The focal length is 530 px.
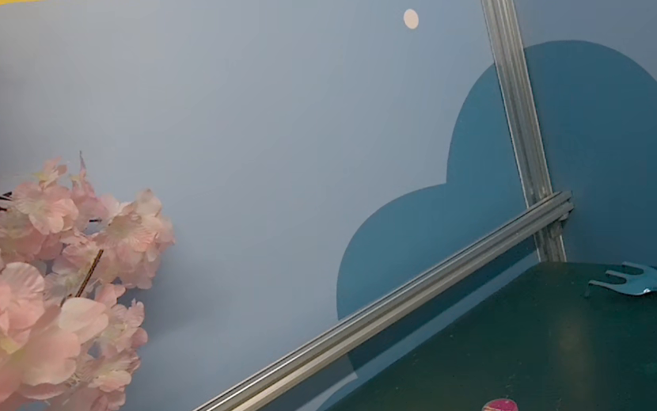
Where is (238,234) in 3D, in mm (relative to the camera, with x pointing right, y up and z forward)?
(-94, -34, 606)

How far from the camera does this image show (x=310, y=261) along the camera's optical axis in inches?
25.41

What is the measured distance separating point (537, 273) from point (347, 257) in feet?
1.01

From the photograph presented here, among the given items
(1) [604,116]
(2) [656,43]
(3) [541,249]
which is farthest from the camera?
(3) [541,249]

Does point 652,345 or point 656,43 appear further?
point 656,43

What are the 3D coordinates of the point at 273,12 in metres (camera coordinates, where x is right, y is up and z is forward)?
(-0.054, 0.189, 0.617)

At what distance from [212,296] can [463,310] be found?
1.159 ft

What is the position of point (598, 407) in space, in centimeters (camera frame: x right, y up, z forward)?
(24.6, -17.2, 43.9)

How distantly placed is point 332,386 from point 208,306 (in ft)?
0.57

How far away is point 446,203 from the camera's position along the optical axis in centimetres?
74.4

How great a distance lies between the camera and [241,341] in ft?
1.99

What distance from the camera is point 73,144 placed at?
1.717 ft

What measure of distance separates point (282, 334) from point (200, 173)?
0.635 feet

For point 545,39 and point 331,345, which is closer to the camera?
point 331,345

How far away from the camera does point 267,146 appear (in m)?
0.62

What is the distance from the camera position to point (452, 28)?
2.439 feet

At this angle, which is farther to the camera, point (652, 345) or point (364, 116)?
point (364, 116)

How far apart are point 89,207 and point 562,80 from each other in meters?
0.61

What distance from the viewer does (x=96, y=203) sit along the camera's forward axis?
1.589 feet

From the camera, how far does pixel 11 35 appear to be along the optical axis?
0.50 metres

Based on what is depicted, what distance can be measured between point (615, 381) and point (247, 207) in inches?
16.45

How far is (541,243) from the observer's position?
0.80 metres

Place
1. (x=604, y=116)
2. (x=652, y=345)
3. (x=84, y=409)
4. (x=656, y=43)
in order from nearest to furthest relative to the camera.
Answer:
(x=84, y=409)
(x=652, y=345)
(x=656, y=43)
(x=604, y=116)
